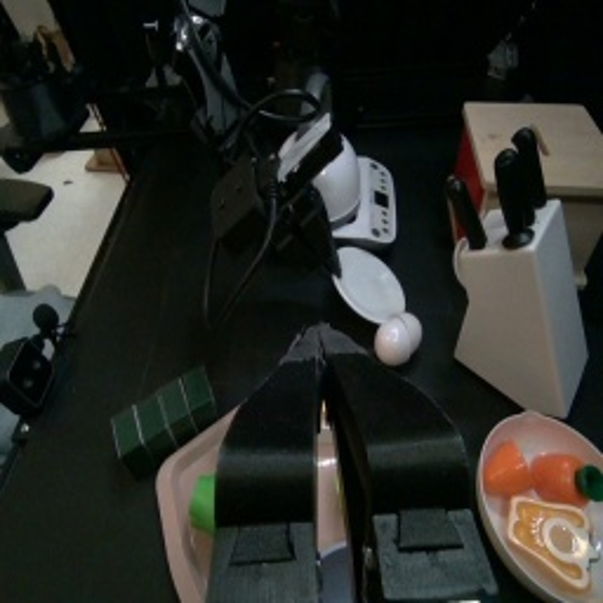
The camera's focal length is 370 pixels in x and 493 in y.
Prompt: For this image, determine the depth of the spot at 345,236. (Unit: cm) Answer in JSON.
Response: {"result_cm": 51.1}

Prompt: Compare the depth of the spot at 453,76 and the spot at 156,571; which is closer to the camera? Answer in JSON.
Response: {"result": "spot at 156,571"}

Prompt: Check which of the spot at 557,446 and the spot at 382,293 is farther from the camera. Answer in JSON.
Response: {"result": "spot at 382,293"}

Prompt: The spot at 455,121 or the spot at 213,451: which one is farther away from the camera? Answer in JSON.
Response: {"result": "spot at 455,121"}

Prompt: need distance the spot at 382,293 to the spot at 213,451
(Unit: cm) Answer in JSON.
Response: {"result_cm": 24.8}

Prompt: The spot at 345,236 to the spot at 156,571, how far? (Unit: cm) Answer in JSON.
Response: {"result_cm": 36.1}

